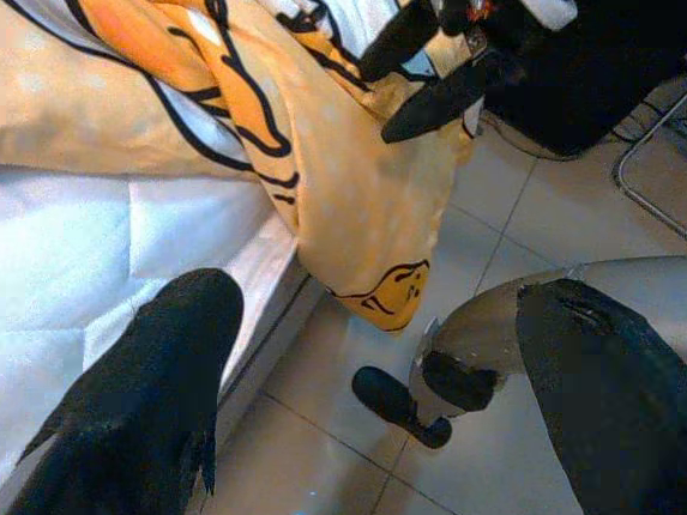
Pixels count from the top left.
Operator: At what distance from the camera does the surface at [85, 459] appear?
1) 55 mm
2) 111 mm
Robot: 1
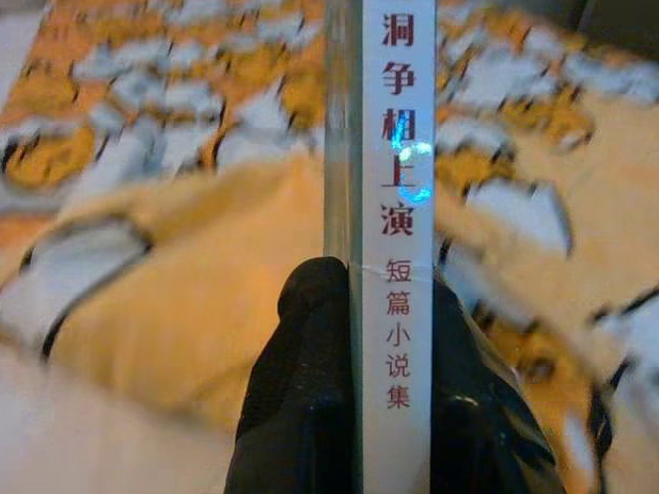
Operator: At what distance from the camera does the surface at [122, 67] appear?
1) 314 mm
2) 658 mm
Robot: 2
